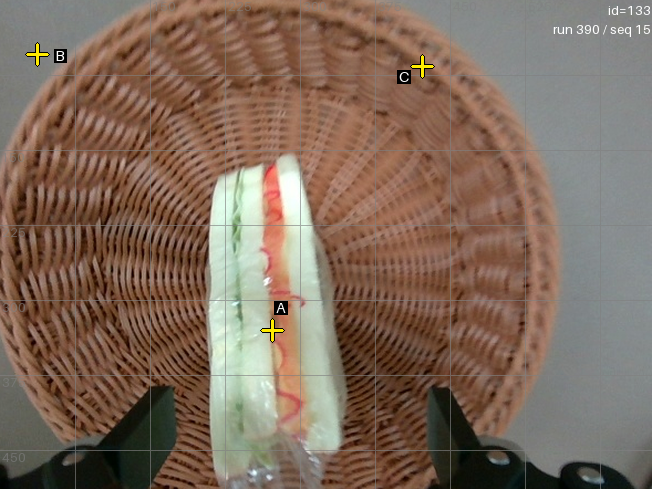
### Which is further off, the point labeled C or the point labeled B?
The point labeled B, it's more distant.

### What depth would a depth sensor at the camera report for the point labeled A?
The depth is 17.2 centimeters.

